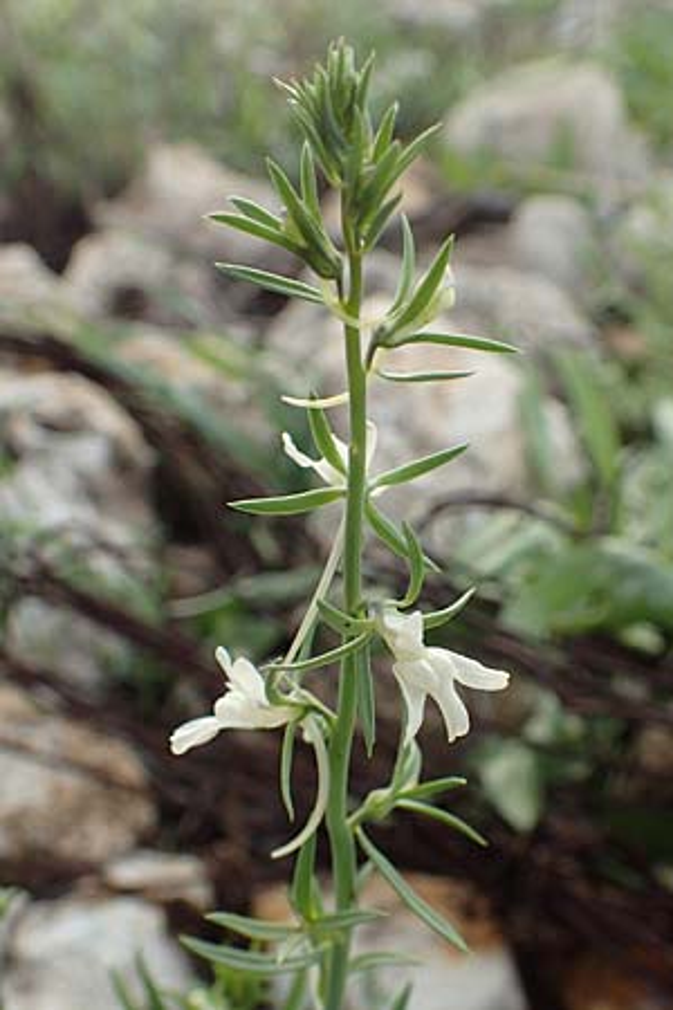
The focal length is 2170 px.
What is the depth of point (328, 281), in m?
0.17
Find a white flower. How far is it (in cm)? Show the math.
Position in the image: (259, 717)
Edge pixels: (216, 652), (324, 815)
Size in the image = sqrt((324 - 216)^2 + (815 - 652)^2) = 196 px
True size: about 1.6 cm
Distance from the camera = focal length * true size / size in the image = 2170 * 1.6 / 196 = 17.7 cm
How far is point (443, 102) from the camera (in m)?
0.78
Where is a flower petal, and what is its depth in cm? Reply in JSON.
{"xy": [452, 710], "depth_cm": 17.1}
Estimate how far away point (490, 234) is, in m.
0.64
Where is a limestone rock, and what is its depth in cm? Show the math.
Position in the image: (552, 124)
Edge pixels: (458, 104), (642, 147)
Size in the image = sqrt((642 - 458)^2 + (147 - 104)^2) = 189 px
True size: about 6.3 cm
Distance from the camera = focal length * true size / size in the image = 2170 * 6.3 / 189 = 72.3 cm
